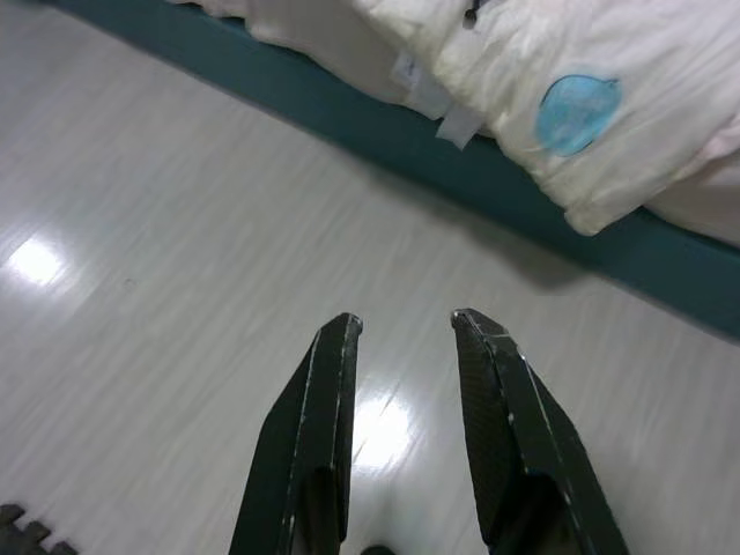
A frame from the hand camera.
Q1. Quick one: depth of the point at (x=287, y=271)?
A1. Around 32.4 in

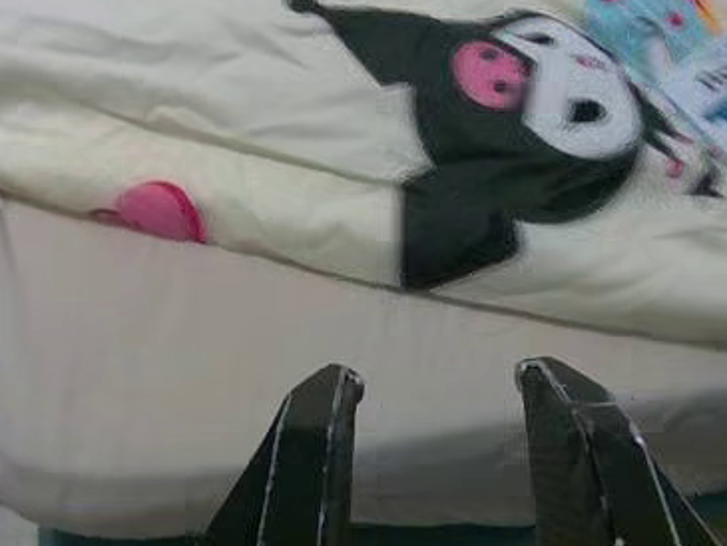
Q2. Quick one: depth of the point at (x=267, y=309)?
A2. Around 16.9 in

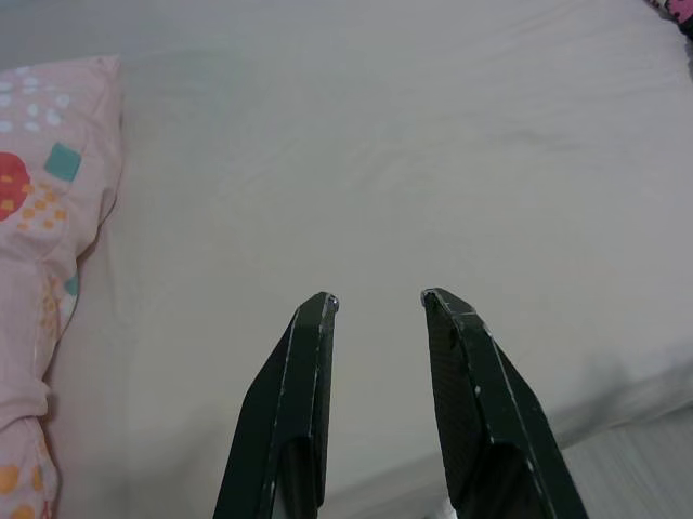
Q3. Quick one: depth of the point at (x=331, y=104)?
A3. Around 20.5 in

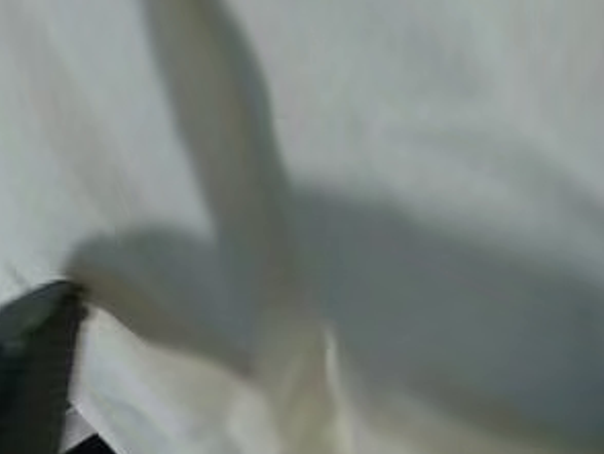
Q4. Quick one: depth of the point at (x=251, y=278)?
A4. Around 3.5 in

